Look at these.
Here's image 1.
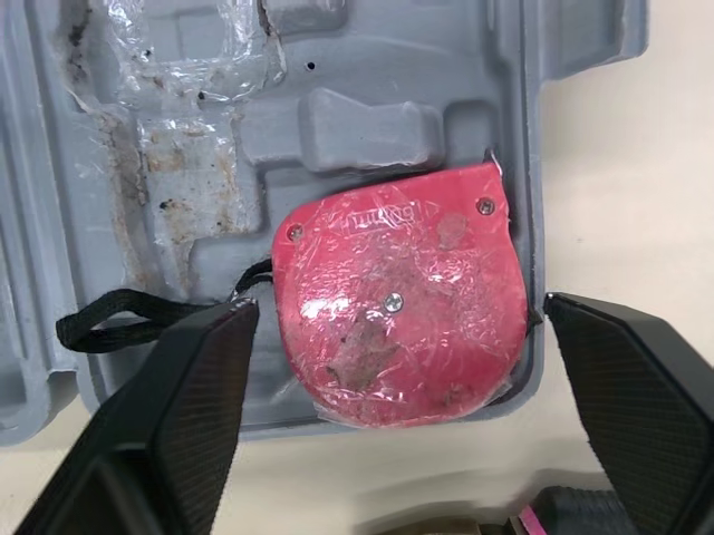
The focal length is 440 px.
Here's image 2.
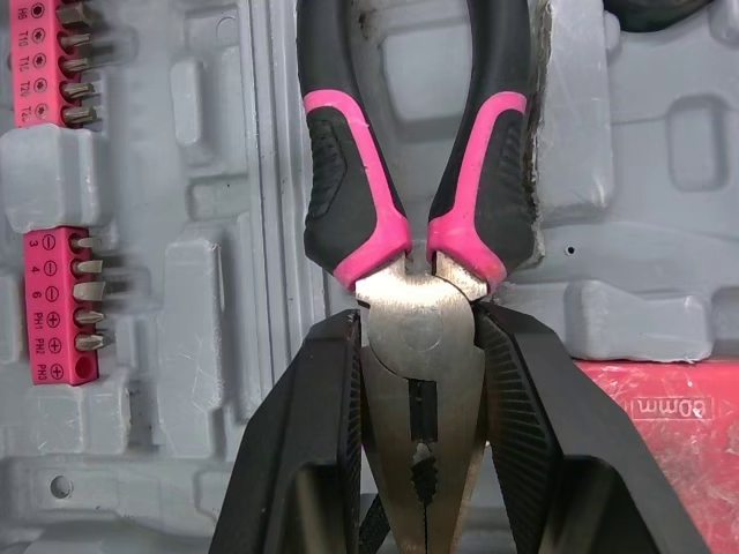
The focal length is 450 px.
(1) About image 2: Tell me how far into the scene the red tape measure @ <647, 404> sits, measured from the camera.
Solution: 4.3 inches
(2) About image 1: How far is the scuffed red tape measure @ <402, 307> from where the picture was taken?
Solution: 4.0 inches
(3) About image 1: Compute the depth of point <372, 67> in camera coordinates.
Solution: 4.6 inches
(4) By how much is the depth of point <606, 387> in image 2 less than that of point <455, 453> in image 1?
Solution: 1.4 inches
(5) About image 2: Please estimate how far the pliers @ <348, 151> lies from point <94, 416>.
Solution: 4.4 inches
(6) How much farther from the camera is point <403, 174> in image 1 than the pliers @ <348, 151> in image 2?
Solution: 0.8 inches
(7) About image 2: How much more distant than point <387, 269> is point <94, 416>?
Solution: 1.7 inches
